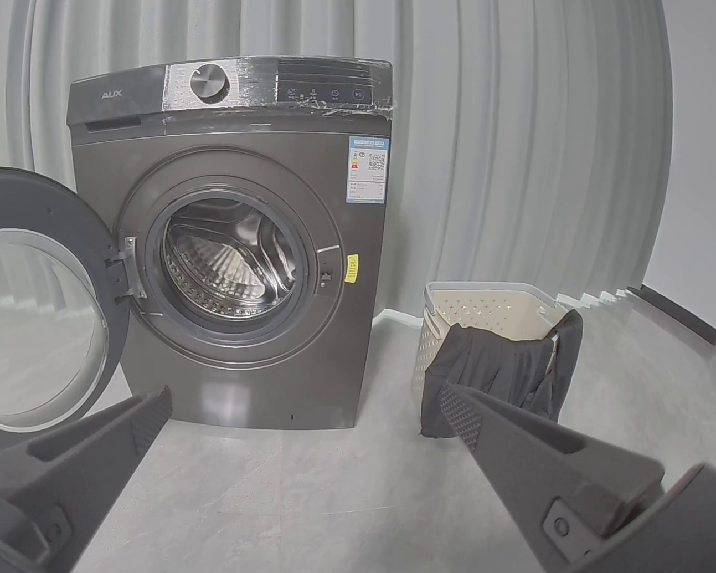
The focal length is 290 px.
i need the depth for the surface at (194, 499)
In cm, please. Tell me briefly. Answer: Estimated at 50.2 cm.
Give the 3D distance separating the surface at (292, 108) and the surface at (478, 319). In cm, please. Answer in a sentence. Answer: The distance is about 79.0 cm.
The surface at (289, 488) is how far from the camera in cm? Answer in a sentence. Answer: It's about 58.6 cm away.
Would you say the surface at (478, 319) lies more than 56 cm from where the camera is? (yes/no) Answer: yes
